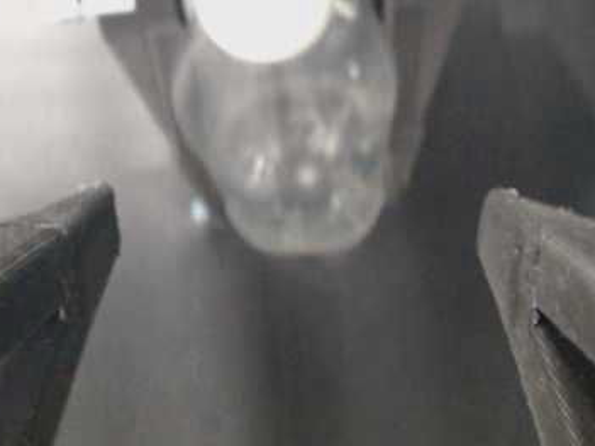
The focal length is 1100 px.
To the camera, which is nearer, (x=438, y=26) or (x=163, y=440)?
(x=438, y=26)

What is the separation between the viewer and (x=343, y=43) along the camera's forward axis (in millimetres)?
301

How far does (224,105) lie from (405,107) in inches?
3.41

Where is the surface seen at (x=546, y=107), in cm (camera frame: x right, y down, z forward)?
(9.8, -4.6, 43.4)

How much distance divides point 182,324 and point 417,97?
13.2cm

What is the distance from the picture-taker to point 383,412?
413 millimetres

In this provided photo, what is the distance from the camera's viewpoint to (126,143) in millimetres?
447

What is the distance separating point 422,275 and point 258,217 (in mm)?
80

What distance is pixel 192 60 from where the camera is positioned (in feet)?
1.033

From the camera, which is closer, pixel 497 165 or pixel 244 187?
pixel 244 187

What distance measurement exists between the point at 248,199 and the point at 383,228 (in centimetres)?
9.9

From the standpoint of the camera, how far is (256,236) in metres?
0.408

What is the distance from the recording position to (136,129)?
0.448 metres

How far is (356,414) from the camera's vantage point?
0.414 m

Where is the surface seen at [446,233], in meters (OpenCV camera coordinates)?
(0.058, 0.004, 0.426)

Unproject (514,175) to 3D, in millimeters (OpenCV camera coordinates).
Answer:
(84, -19, 429)

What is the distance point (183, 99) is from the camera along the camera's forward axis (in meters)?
0.324

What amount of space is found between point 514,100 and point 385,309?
9.8 cm

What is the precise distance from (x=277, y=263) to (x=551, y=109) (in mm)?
124

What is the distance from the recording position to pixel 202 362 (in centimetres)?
42.4
